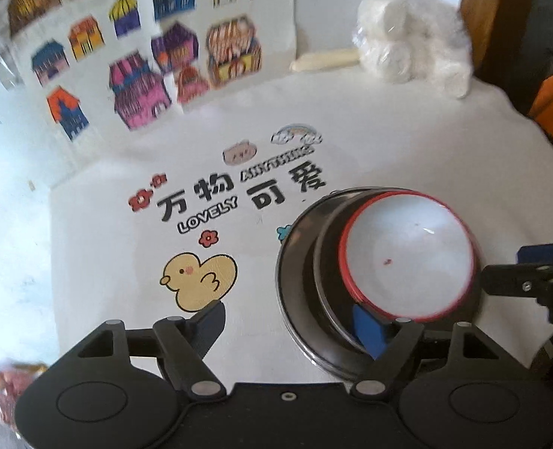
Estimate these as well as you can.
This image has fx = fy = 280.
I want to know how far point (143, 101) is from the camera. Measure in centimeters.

That's 33.9cm.

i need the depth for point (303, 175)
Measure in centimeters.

Somewhere near 29.8cm.

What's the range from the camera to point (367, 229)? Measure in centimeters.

The depth is 16.3cm.

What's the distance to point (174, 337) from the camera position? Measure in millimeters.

Somewhere near 83mm.

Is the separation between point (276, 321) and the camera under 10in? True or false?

true

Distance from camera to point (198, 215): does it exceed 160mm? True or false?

true

